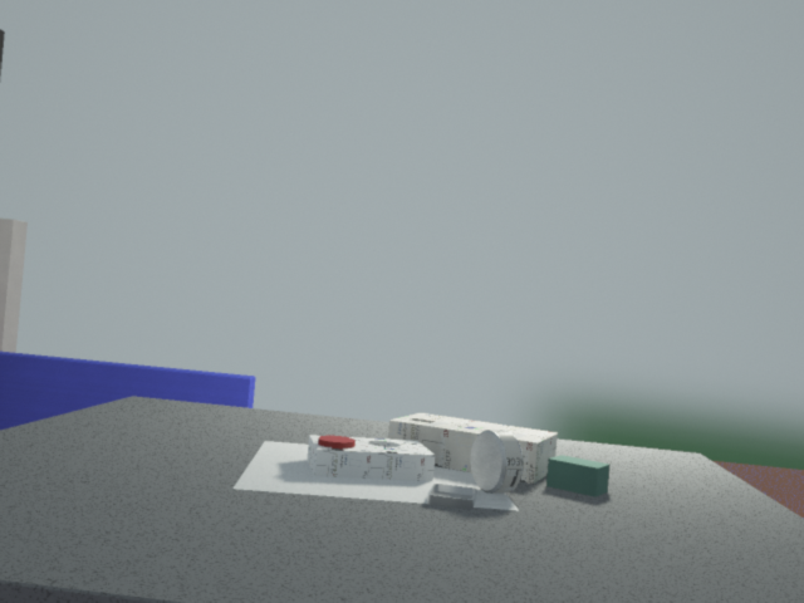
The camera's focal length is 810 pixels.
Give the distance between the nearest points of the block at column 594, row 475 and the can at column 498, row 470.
about 90mm
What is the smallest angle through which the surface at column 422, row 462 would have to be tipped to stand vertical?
about 0°
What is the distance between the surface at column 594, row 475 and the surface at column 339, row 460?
about 358mm
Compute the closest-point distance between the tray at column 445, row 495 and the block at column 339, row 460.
about 68mm
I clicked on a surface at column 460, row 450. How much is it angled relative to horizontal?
about 90°
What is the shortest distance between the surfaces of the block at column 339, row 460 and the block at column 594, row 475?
about 170mm
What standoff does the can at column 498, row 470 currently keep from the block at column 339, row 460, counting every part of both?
about 50mm
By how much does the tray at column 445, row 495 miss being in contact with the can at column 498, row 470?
about 28mm
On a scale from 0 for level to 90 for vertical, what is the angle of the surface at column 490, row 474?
about 90°
